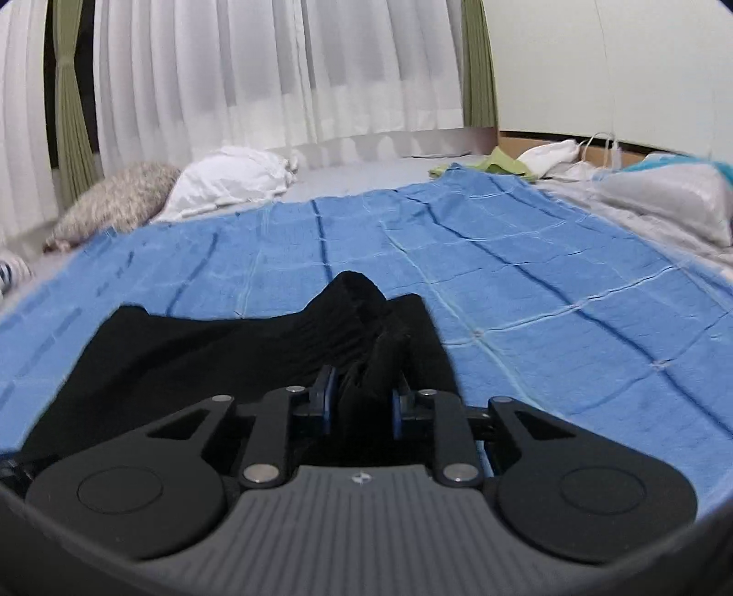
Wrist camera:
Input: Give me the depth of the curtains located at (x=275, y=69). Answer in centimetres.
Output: about 135 centimetres
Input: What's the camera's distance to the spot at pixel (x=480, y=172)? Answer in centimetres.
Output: about 73 centimetres
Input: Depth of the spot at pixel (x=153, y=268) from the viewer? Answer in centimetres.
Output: about 51 centimetres
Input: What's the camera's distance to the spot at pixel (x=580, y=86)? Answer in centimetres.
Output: about 80 centimetres
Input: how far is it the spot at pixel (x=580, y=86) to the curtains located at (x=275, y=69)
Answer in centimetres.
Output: about 131 centimetres
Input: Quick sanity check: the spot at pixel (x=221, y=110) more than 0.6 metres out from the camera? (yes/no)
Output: yes
